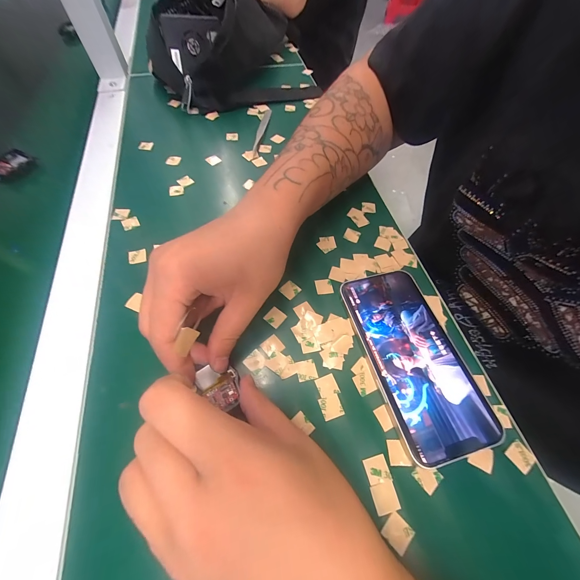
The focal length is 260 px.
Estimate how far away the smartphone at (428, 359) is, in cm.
20.8
